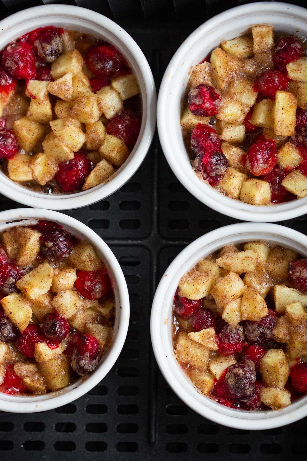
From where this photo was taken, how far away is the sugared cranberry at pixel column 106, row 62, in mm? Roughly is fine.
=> 286
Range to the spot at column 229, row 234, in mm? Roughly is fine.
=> 278
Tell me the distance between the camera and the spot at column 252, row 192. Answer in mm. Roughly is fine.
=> 275
